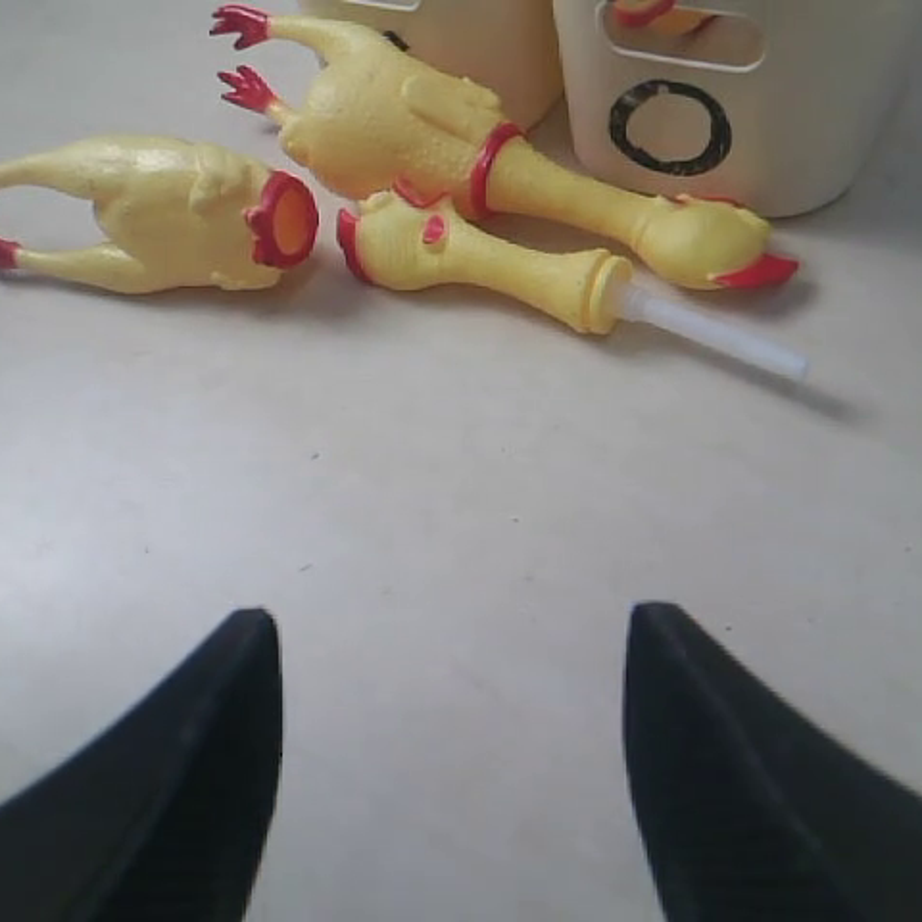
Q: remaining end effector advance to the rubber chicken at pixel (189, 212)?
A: 39.2 cm ahead.
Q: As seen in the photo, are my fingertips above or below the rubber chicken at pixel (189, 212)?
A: In the photo, the fingertips are below the rubber chicken at pixel (189, 212).
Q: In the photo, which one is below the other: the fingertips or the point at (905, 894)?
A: The point at (905, 894) appears below the fingertips in the photo.
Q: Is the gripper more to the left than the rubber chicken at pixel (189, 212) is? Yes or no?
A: No.
